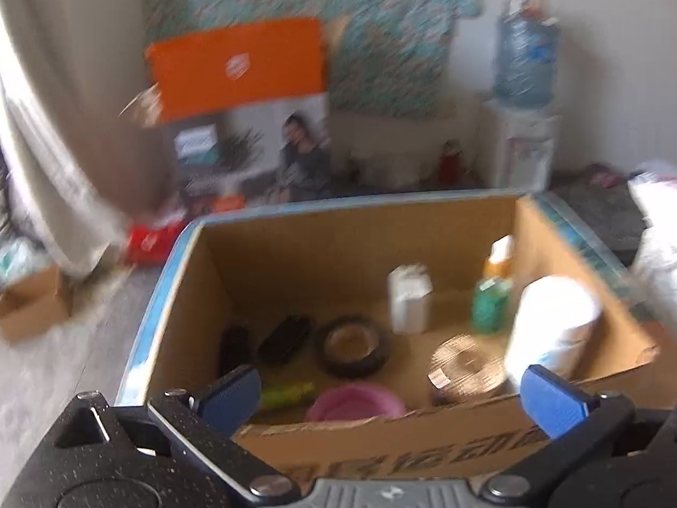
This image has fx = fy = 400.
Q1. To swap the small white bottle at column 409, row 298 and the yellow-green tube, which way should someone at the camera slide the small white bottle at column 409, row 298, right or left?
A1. Left

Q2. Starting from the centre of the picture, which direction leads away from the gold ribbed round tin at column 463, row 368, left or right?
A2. Left

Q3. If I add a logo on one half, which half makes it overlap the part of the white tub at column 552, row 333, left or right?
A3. Right

